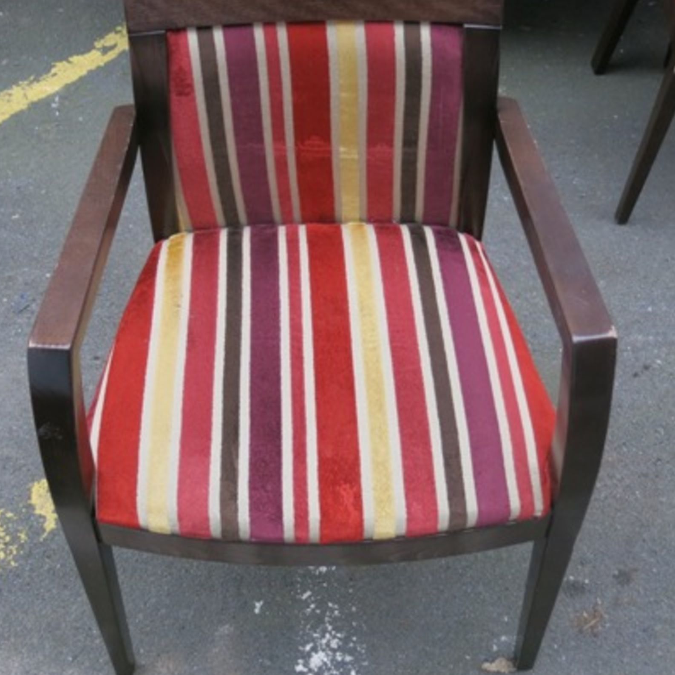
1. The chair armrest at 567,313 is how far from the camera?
156.9 cm
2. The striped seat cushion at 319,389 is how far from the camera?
174.0 cm
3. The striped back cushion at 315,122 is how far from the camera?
187.7 cm
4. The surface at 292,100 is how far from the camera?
185.7 cm
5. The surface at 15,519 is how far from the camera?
212.3 cm
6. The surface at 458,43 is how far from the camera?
181.9 cm
